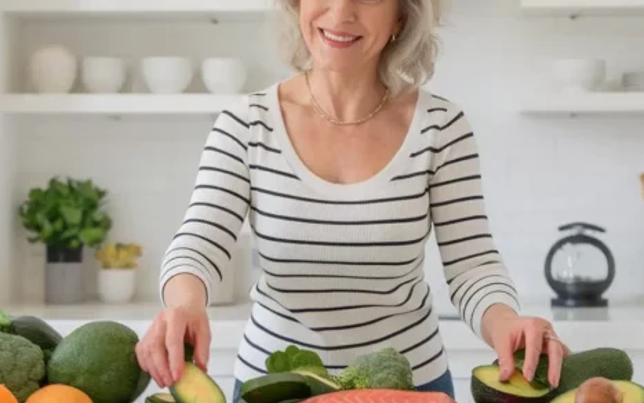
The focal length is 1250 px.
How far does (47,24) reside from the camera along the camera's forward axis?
13.6 feet

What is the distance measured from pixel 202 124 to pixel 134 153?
245mm

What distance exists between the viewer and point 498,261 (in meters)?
2.14

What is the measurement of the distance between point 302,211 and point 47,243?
6.62ft

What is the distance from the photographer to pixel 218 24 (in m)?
4.12

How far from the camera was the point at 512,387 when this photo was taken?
165 cm

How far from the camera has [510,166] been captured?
4.07m

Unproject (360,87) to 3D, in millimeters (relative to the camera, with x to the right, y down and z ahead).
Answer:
(70, -206, 2265)

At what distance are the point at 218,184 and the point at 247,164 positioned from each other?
0.08 metres

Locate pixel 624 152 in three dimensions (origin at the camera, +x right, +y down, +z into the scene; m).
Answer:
(0.98, -0.16, 4.07)

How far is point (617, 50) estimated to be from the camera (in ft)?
13.3

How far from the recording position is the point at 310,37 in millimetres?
2155

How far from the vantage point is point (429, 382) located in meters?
2.30

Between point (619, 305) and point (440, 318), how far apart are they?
61 centimetres

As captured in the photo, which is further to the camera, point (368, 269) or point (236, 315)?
point (236, 315)

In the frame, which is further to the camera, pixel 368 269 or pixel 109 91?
pixel 109 91

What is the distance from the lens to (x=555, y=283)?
3.86 m

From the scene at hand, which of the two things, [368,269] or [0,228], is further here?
[0,228]

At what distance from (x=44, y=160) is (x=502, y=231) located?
1.53m

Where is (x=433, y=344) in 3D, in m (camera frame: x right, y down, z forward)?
(0.21, 0.26, 2.33)

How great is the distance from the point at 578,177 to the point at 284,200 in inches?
83.0
